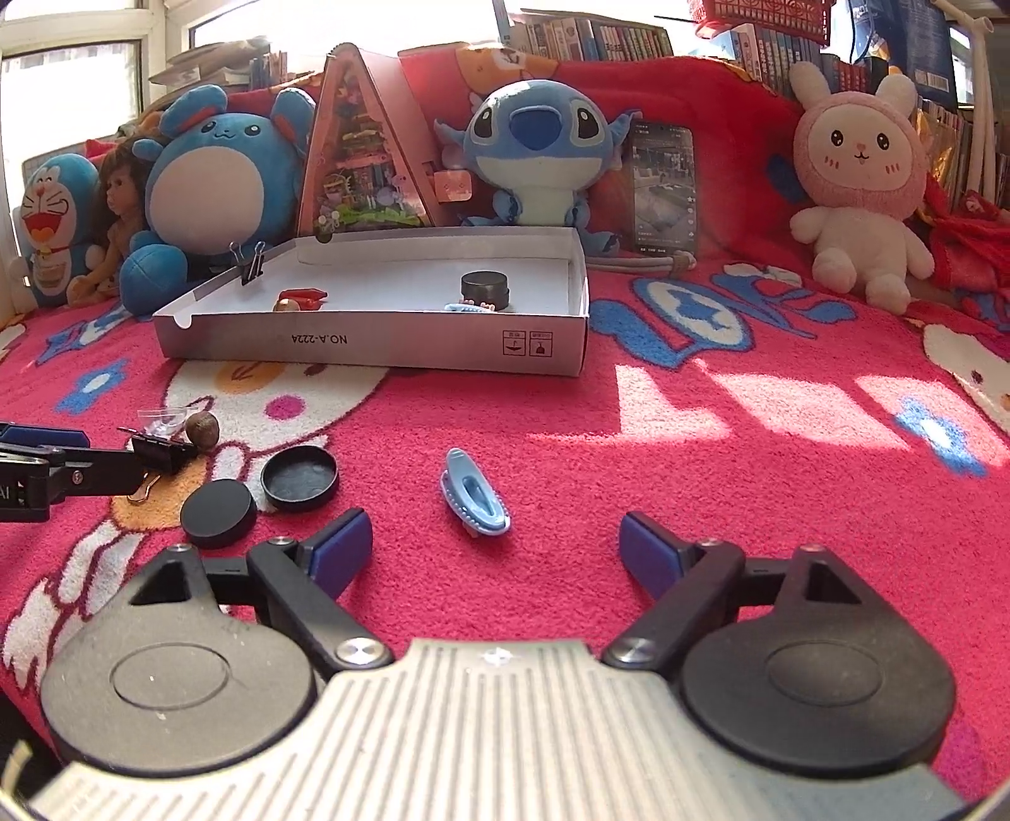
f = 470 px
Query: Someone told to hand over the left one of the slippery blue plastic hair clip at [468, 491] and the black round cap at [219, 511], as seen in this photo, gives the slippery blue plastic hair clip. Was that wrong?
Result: Yes.
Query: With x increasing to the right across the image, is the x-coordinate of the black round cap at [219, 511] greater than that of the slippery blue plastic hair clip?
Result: No.
